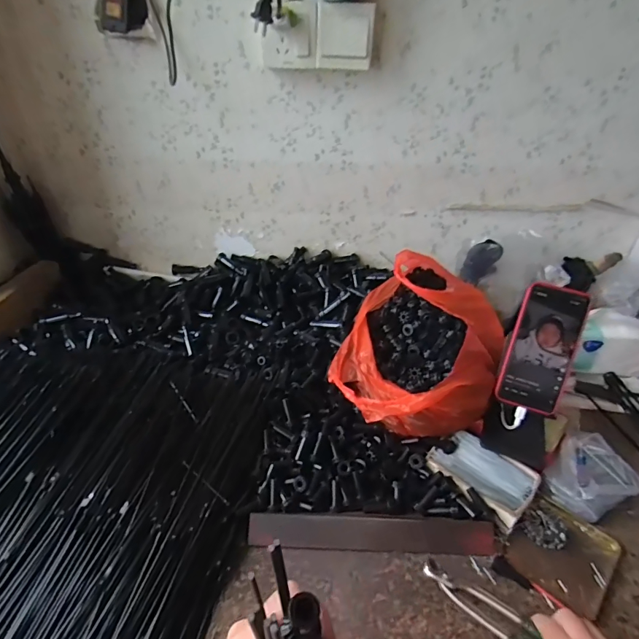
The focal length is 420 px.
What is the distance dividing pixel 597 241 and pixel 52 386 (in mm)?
1002

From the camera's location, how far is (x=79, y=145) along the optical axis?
2.625 feet

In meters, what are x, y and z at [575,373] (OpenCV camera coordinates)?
(0.448, 0.094, 0.741)

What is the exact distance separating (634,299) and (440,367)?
485mm

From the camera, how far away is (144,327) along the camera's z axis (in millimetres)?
731

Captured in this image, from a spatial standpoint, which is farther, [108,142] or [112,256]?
[112,256]

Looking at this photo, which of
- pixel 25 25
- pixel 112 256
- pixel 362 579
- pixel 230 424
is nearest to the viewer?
pixel 362 579

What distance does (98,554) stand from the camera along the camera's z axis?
421 mm

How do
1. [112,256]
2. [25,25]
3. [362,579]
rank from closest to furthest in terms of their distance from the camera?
[362,579]
[25,25]
[112,256]

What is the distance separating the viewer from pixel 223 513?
481 millimetres

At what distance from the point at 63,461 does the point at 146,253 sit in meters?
0.51

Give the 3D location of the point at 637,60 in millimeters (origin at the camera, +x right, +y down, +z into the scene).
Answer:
(505, -412, 685)

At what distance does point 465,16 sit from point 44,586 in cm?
92.8

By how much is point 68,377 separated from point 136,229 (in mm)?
406

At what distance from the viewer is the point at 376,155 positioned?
78.2 cm

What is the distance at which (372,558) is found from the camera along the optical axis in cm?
48.2

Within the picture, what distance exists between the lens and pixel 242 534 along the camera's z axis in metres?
0.48

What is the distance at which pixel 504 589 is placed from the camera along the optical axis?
0.45 m

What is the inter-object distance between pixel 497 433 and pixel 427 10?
0.65 metres

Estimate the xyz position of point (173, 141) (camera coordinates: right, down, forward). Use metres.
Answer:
(-0.272, -0.330, 0.781)

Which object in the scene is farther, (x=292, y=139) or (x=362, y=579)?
(x=292, y=139)

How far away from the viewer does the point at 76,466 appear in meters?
0.50
